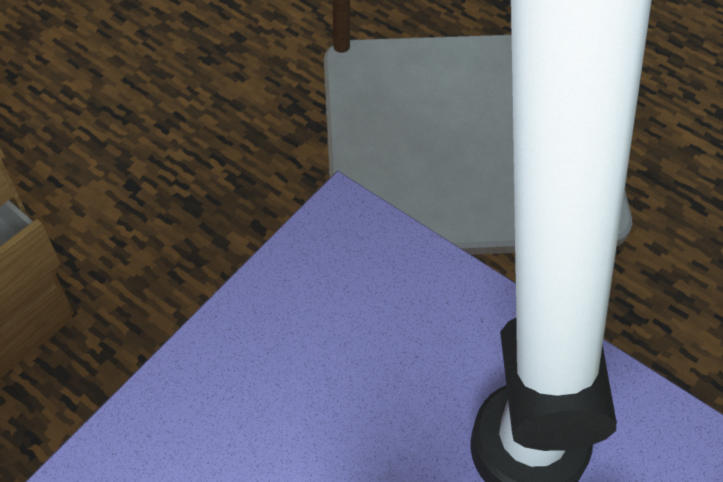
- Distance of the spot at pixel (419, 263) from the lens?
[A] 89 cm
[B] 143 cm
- A
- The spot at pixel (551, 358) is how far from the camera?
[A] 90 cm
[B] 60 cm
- B
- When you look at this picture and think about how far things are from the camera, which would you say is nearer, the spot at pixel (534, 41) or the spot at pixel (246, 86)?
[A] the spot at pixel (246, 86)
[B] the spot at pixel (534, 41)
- B
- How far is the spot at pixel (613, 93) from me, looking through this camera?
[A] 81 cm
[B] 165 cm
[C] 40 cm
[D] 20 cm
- C
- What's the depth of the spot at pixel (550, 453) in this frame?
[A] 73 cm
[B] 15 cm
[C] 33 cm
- A
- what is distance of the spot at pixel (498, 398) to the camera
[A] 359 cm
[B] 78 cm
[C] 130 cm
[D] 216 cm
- B
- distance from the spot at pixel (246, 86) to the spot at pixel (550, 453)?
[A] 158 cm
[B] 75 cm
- A
